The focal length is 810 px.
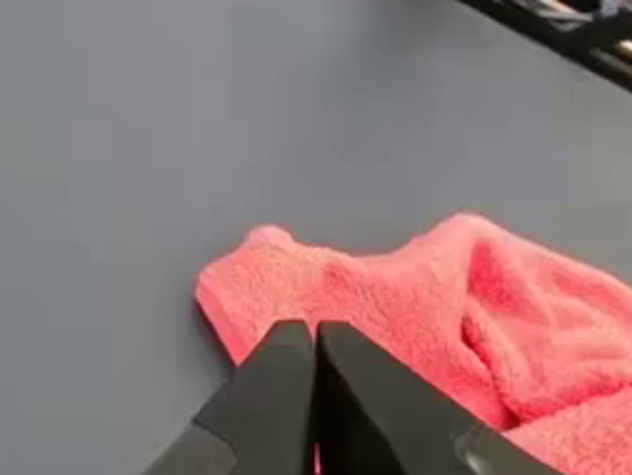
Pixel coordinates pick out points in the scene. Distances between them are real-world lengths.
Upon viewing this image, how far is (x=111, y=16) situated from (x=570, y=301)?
0.282m

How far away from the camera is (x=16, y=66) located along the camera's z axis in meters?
0.362

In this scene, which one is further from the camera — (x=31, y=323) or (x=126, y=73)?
(x=126, y=73)

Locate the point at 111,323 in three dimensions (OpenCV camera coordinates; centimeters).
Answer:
(-7.2, 3.0, 27.6)

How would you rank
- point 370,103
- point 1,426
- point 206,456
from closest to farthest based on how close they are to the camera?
point 206,456 < point 1,426 < point 370,103

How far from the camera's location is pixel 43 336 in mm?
258

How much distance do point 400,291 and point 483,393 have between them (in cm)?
5.0

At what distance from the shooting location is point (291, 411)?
0.078 metres

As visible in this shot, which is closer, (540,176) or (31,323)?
(31,323)

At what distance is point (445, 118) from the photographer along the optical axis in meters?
0.540

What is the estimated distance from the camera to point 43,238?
0.290 metres

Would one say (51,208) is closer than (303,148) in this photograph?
Yes

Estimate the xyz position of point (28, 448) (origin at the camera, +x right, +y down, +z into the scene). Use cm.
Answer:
(-8.3, 6.1, 22.7)

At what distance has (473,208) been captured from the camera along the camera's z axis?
1.515ft

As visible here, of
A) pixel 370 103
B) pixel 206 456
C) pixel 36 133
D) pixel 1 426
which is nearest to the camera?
pixel 206 456

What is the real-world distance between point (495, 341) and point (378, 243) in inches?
3.08

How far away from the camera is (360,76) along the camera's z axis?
0.531m

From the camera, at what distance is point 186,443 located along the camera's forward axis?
71mm

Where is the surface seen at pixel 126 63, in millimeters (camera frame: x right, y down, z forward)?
(-98, -90, 408)

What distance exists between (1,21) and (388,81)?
0.847ft

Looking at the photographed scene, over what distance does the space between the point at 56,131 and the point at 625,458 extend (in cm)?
25.8

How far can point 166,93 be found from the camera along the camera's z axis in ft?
1.330

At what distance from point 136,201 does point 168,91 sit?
9.6 centimetres
